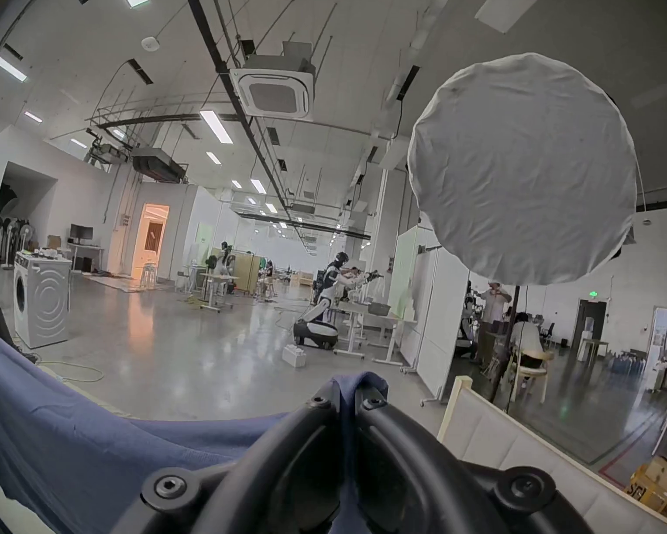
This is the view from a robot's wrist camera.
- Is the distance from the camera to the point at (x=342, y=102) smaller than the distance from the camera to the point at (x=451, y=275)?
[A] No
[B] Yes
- A
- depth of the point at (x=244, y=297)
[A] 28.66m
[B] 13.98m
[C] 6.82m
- C
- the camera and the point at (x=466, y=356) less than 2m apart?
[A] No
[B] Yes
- A
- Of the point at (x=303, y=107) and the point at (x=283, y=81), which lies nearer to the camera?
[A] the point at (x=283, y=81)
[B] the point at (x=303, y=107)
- A
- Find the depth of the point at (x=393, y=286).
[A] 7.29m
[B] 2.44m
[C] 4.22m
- C
